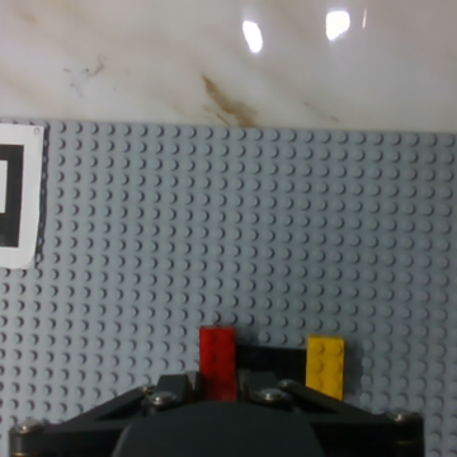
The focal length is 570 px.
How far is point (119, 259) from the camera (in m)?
0.28
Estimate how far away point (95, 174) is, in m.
0.28
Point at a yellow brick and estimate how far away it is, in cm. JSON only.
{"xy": [326, 347], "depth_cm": 25.4}
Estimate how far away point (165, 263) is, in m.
0.27
